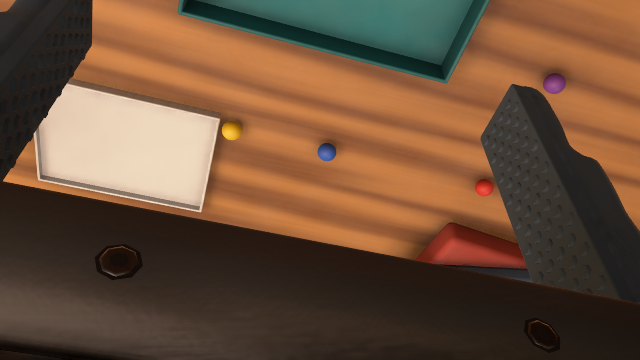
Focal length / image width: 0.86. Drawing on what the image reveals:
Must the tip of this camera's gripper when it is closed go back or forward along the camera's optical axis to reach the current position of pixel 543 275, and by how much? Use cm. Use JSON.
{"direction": "back", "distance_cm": 2.9}

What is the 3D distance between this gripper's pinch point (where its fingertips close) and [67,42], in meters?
0.059

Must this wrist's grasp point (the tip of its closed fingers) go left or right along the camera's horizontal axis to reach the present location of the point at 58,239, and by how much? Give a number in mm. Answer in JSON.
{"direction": "left", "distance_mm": 24}

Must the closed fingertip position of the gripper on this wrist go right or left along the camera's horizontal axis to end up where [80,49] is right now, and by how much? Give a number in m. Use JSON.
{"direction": "left", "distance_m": 0.055}

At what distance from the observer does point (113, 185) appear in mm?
622

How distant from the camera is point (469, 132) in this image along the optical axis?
1.870ft

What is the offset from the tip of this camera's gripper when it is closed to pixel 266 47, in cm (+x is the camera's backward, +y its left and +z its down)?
(-35.7, 4.5, -9.0)

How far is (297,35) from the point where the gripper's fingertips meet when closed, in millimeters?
340

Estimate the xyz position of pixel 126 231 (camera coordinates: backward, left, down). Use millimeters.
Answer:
(-62, 22, 6)

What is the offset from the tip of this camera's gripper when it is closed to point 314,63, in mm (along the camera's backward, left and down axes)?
(-368, 2, -77)

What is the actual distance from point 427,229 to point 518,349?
24.28 inches

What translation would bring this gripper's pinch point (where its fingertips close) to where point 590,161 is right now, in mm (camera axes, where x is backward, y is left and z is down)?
(19, -67, 27)

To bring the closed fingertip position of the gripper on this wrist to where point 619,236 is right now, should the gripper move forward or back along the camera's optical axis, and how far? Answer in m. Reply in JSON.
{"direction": "back", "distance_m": 0.039}

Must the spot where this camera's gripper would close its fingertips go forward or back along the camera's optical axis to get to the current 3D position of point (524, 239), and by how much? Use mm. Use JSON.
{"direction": "back", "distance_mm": 19}

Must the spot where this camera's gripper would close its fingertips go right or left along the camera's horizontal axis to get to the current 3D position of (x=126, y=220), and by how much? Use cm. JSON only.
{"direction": "left", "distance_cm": 1.9}

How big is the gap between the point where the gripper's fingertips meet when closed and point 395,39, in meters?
0.364

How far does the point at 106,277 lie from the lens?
0.057 metres

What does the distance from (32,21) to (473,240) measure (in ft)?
1.950

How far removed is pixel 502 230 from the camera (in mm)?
671
